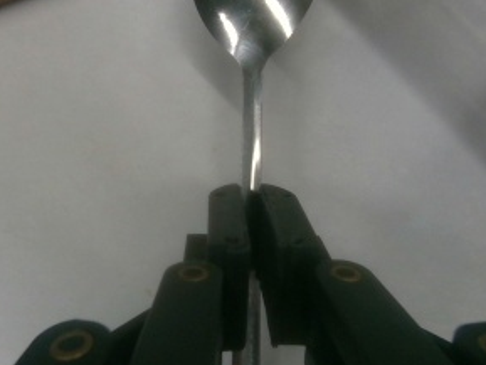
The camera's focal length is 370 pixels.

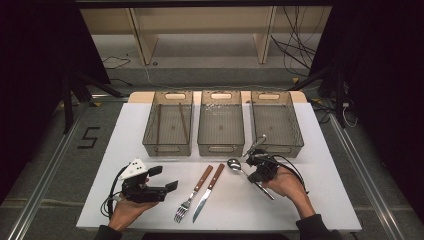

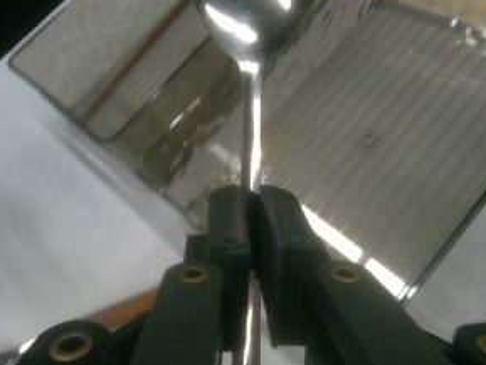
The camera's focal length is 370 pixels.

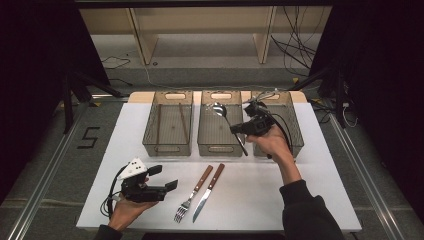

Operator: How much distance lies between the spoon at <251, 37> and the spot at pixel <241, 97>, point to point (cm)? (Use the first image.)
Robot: 3.6
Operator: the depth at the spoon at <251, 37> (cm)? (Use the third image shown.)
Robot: 8.8
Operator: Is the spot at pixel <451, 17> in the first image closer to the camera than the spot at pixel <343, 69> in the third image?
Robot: Yes
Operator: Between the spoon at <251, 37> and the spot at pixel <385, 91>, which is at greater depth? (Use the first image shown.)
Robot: spot at pixel <385, 91>
